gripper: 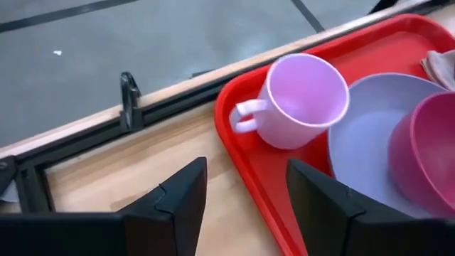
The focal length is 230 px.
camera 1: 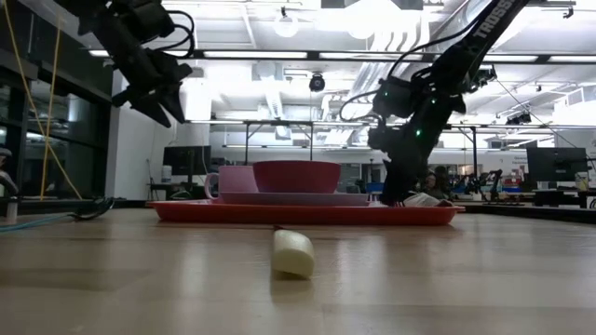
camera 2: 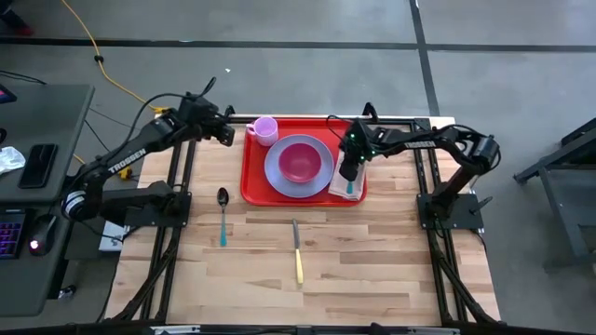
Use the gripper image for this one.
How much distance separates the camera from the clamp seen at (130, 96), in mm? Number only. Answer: 272
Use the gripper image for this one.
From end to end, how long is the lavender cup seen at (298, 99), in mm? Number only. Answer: 114
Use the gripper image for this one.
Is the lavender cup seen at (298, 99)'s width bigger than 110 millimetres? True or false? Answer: False
